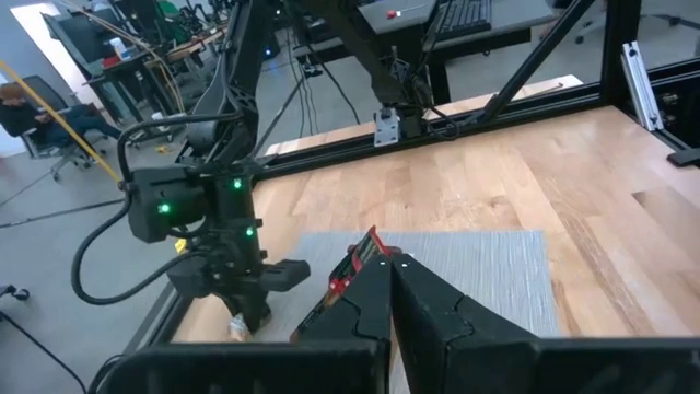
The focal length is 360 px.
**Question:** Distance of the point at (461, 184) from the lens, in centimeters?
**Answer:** 57.9 cm

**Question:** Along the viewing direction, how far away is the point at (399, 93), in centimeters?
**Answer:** 65.7 cm

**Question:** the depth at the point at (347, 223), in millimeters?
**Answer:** 585 mm

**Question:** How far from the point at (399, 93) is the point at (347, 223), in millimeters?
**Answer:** 266 mm

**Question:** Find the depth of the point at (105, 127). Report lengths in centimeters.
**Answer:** 425.4 cm

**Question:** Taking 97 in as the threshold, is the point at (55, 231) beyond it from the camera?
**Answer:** Yep

